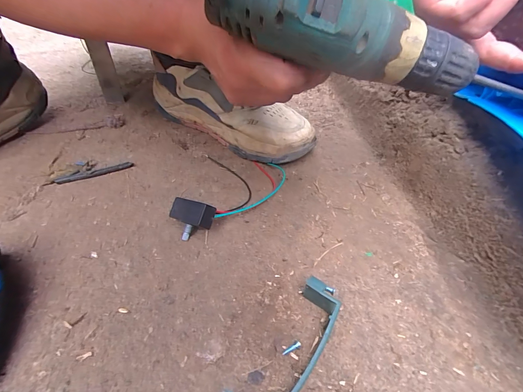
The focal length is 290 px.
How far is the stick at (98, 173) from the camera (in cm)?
35.3
